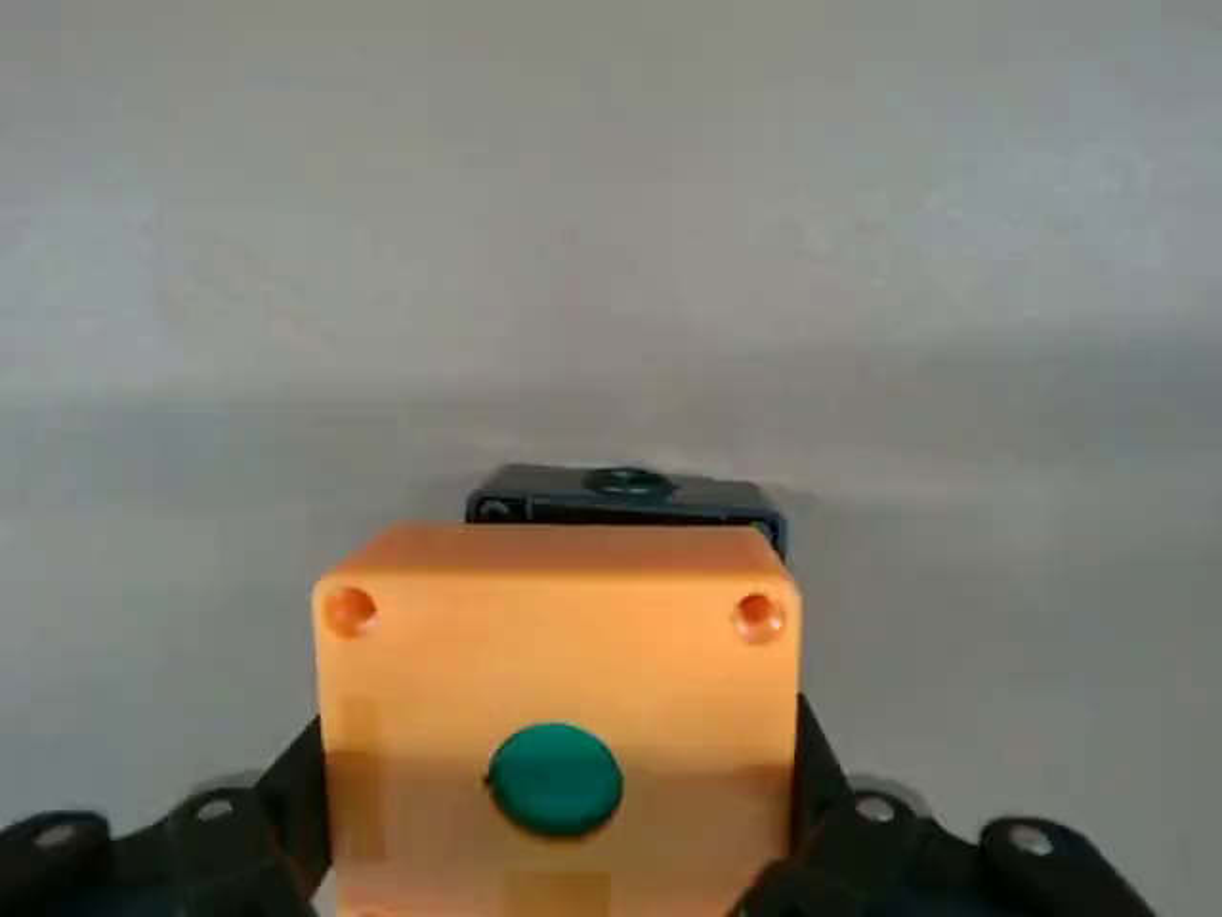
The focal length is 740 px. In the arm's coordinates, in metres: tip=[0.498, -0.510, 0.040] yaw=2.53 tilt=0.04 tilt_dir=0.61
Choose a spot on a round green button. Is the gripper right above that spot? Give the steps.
Round green button: pixel (554, 778)
Going straight down, the gripper lands at: (575, 709)
Error right in the image ≈ 0.000 m
Error up in the image ≈ 0.009 m, after correcting for the viewing angle (in raw pixels, the point is below the landing spot)
Image right, in the arm's axes = (cos(yaw), sin(yaw)) = (cos(2.53), sin(2.53)) = (-0.819, 0.574)
Image up, in the arm's axes = (-sin(yaw), cos(yaw)) = (-0.574, -0.819)
Move = error right × image right + error up × image up = 0.000 × (-0.819, 0.574) + 0.009 × (-0.574, -0.819) = (-0.005, -0.007) m
Target = tip + move = (0.498, -0.510) + (-0.005, -0.007) = (0.493, -0.517) m
Distance to move = √((-0.005)² + (-0.007)²) = 0.009 m
Lined up (within 0.02 m)? 0.009 < 0.02, so yes
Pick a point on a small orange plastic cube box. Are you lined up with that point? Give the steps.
Small orange plastic cube box: pixel (652, 640)
Going straight down, the gripper lands at: (575, 709)
Error right in the image ≈ 0.016 m
Error up in the image ≈ 0.031 m
Image right, in the arm's axes = (cos(yaw), sin(yaw)) = (cos(2.53), sin(2.53)) = (-0.819, 0.574)
Image up, in the arm's axes = (-sin(yaw), cos(yaw)) = (-0.574, -0.819)
Move = error right × image right + error up × image up = 0.016 × (-0.819, 0.574) + 0.031 × (-0.574, -0.819) = (-0.031, -0.016) m
Target = tip + move = (0.498, -0.510) + (-0.031, -0.016) = (0.467, -0.526) m
Distance to move = √((-0.031)² + (-0.016)²) = 0.035 m
Lined up (within 0.02 m)? 0.035 ≥ 0.02, so no
